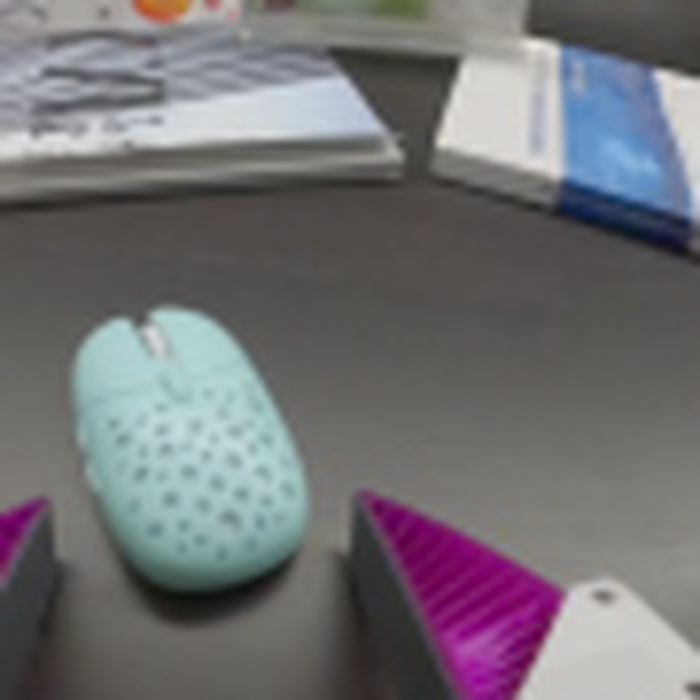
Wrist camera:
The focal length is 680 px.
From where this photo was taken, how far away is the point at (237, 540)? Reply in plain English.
That's 17.8 cm.

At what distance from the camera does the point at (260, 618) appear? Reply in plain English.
About 18.8 cm from the camera.

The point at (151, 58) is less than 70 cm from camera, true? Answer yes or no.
Yes.

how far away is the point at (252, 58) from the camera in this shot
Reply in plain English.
I'd say 43.4 cm.

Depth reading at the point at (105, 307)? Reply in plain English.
Maybe 26.8 cm.

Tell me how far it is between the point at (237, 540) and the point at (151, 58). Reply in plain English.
They're about 36.3 cm apart.

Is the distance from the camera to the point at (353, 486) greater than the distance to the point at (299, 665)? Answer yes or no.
Yes.

